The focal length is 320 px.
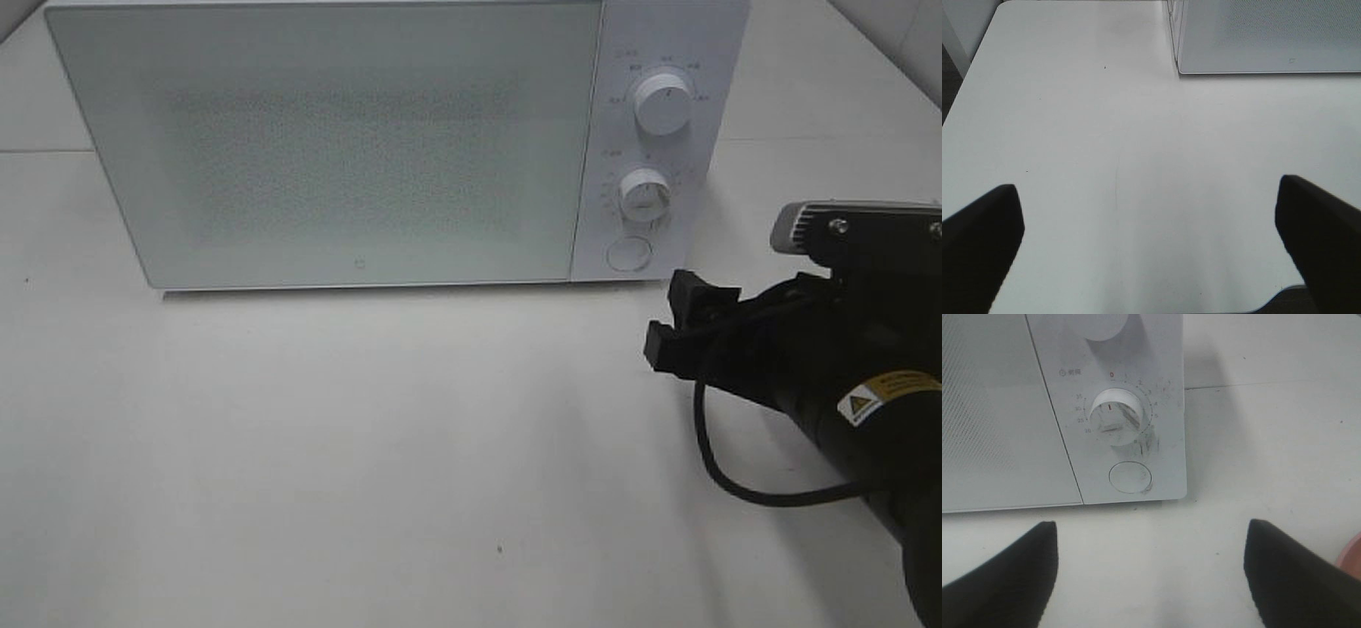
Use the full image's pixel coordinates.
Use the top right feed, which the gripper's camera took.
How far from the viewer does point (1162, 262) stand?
357 mm

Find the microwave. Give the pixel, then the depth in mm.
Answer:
[1255,33], 481 mm

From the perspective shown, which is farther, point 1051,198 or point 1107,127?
point 1107,127

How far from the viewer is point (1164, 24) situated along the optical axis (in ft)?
2.171

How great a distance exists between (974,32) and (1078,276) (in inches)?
19.02

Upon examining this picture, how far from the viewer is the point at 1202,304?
1.088 feet

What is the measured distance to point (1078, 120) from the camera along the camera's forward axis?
48.8 centimetres

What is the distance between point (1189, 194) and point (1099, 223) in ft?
0.388

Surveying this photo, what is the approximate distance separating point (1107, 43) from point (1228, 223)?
0.404 m

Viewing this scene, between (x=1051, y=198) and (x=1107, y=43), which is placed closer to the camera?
(x=1051, y=198)

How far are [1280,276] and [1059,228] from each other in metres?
0.252

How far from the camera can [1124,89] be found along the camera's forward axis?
1.753 ft

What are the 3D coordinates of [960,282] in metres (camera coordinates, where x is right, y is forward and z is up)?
(-0.049, 0.084, -0.036)

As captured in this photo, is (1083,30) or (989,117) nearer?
(989,117)

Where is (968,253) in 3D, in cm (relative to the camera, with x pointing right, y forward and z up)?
(-4.9, 8.8, -3.0)

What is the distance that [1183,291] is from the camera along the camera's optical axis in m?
0.339

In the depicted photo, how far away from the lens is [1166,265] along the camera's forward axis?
0.355 meters

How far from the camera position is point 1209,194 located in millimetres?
412
